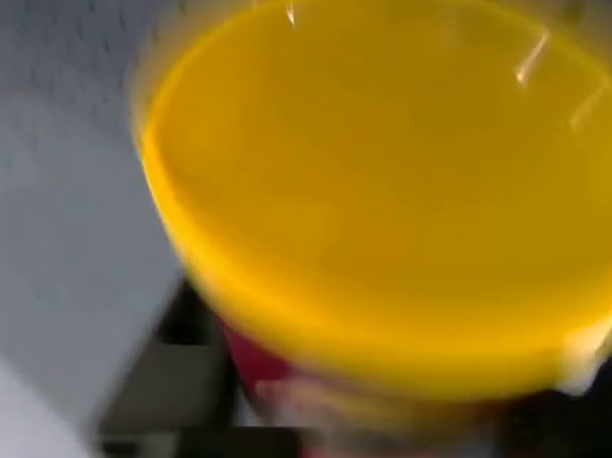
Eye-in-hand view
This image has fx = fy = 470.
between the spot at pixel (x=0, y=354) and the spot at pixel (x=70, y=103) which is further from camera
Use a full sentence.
Of the spot at pixel (x=0, y=354) and the spot at pixel (x=70, y=103), the one farther from the camera is the spot at pixel (x=70, y=103).
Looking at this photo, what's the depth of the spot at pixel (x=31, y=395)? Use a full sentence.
The spot at pixel (x=31, y=395) is at a depth of 24.4 cm.
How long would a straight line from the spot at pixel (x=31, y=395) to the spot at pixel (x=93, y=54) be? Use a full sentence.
As the crow flies, the spot at pixel (x=31, y=395) to the spot at pixel (x=93, y=54) is 20.6 cm.
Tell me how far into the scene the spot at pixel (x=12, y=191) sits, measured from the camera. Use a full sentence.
From where the picture was taken, the spot at pixel (x=12, y=191) is about 32.1 cm away.
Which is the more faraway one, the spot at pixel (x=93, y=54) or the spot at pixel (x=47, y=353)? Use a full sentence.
Comparing the spot at pixel (x=93, y=54) with the spot at pixel (x=47, y=353), the object at greater depth is the spot at pixel (x=93, y=54).
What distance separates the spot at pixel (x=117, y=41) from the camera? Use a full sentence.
From the viewpoint of this photo, the spot at pixel (x=117, y=41) is 28.3 cm away.
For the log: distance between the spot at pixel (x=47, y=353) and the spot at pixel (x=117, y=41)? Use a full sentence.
A string stretched from the spot at pixel (x=47, y=353) to the spot at pixel (x=117, y=41) would measure 18.0 cm.
